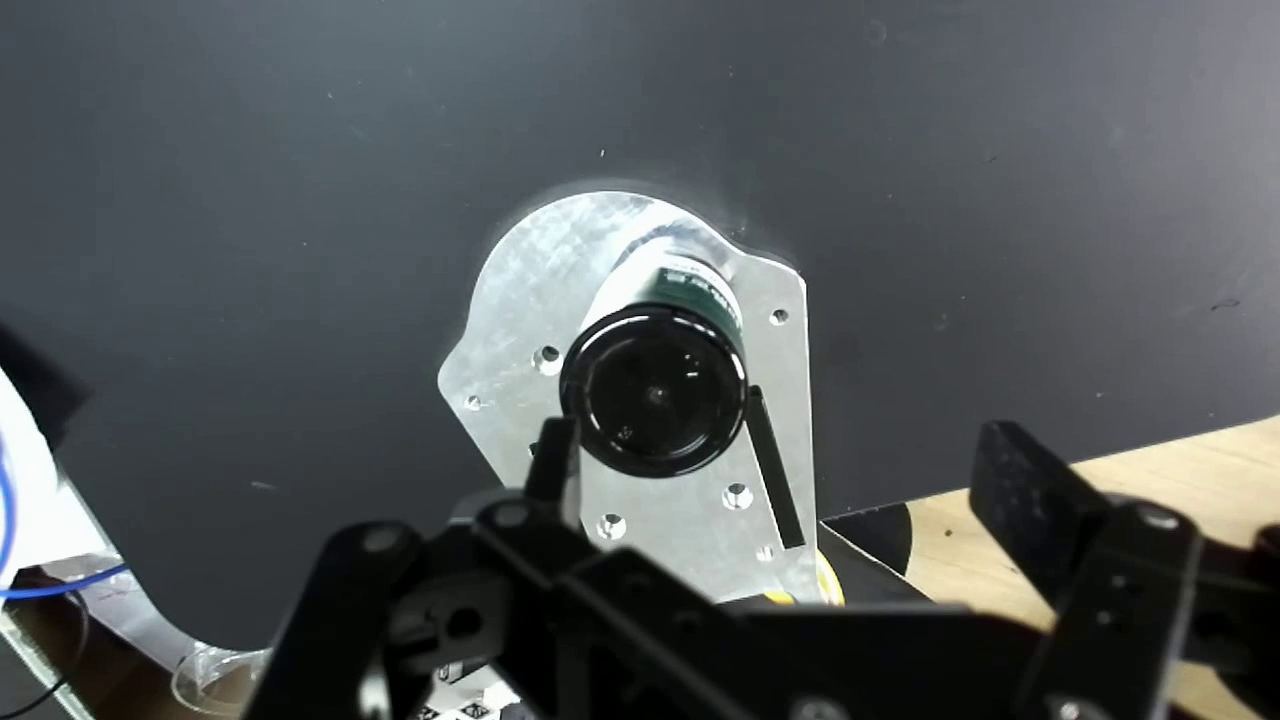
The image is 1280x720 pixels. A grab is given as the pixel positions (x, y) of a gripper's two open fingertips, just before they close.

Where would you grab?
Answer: [[542, 350], [774, 376]]

